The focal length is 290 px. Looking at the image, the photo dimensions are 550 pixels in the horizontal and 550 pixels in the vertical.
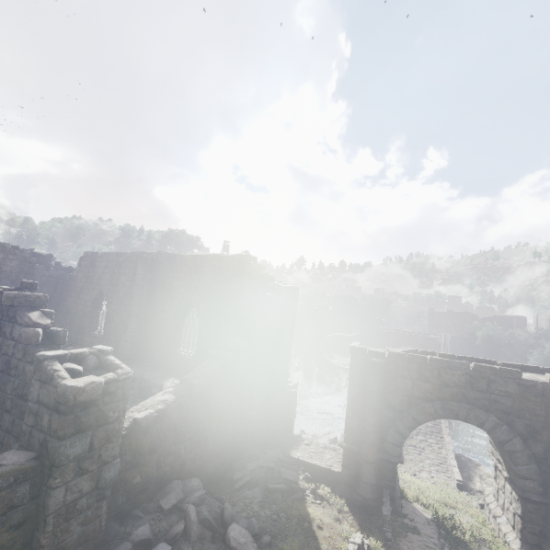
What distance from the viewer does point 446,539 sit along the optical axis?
921 cm

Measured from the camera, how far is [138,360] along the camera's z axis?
1805 centimetres

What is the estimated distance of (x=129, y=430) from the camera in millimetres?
7125

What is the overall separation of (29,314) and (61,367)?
235 cm

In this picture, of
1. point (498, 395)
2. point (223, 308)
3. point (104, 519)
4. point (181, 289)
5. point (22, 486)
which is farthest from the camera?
point (181, 289)

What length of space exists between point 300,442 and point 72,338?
60.3 ft

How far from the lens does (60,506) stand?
17.9ft

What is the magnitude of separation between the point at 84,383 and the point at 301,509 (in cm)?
787

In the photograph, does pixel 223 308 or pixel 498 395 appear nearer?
pixel 498 395

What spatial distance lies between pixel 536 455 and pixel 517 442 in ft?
2.10

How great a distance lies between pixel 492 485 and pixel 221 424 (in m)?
16.7

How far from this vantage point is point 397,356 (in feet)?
36.7

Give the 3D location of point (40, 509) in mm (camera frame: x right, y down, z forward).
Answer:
(-4309, 4337, 5373)

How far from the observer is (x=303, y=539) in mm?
8241

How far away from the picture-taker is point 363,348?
1163 centimetres

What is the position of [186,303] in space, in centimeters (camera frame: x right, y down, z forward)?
(-527, 177, 1742)

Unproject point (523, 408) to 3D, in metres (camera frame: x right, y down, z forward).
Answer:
(8.14, 4.41, 9.64)

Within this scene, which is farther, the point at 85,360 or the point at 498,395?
the point at 498,395

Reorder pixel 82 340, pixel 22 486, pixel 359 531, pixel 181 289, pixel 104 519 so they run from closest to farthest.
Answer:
pixel 22 486
pixel 104 519
pixel 359 531
pixel 181 289
pixel 82 340

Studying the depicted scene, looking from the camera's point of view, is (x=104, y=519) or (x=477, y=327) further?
(x=477, y=327)

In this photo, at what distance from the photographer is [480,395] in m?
10.1

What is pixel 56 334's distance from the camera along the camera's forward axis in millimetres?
7288

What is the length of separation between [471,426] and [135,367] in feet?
104
